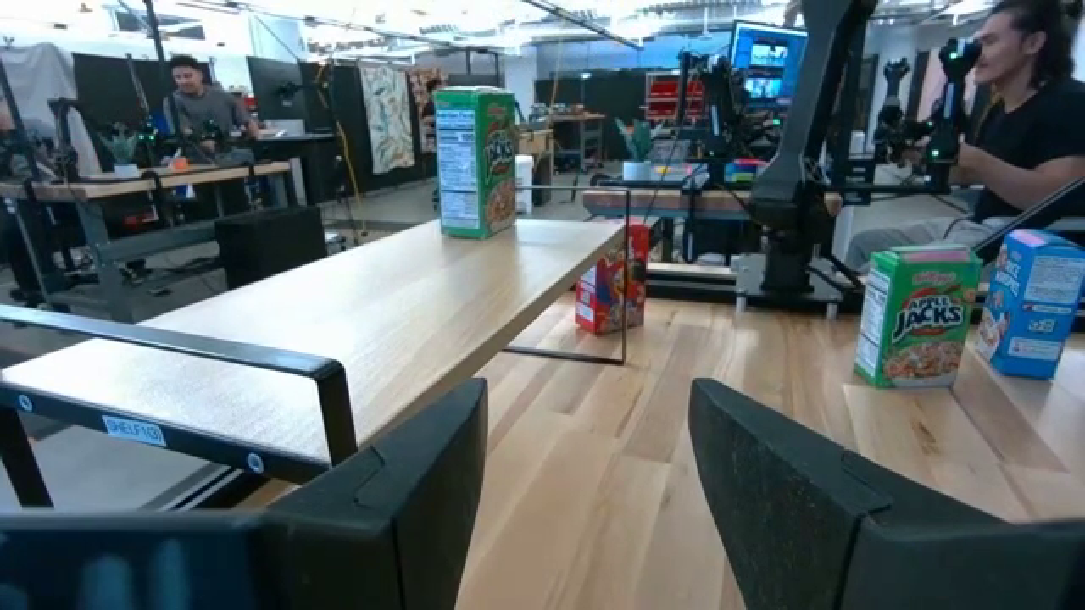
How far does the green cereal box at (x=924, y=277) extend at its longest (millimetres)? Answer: Approx. 130 millimetres
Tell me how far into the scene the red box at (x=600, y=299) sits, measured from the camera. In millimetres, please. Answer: Approx. 633 millimetres
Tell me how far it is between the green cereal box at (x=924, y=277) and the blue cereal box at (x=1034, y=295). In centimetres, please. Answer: Approx. 11.4 centimetres
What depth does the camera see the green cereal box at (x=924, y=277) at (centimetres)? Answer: Approx. 46.8 centimetres
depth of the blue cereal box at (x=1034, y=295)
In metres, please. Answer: Approx. 0.486 metres
